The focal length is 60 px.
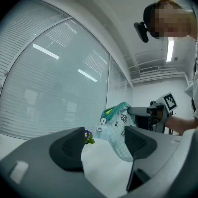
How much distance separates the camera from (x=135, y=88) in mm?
2667

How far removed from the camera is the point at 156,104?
0.514ft

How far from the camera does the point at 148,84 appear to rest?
2260 mm

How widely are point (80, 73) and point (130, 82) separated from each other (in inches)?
92.07

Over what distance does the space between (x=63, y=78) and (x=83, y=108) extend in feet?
1.106

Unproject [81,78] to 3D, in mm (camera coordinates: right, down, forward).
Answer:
(-190, -219, 598)

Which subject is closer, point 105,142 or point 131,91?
point 105,142

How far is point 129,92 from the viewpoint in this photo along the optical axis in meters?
1.982

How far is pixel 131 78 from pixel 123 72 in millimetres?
1277

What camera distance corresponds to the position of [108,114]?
162 millimetres

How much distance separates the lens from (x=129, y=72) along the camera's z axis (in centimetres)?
241.8

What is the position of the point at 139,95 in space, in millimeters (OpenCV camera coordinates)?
(1950, -160, 2431)

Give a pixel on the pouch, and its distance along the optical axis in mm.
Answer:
(122, 125), 153 mm

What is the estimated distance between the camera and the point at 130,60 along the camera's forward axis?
82.72 inches

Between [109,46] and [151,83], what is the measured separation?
2.617 metres

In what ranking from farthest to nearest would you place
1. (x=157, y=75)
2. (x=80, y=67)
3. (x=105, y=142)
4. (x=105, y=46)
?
(x=157, y=75) → (x=105, y=46) → (x=80, y=67) → (x=105, y=142)

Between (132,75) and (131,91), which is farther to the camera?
(132,75)

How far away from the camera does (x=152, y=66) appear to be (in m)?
1.916
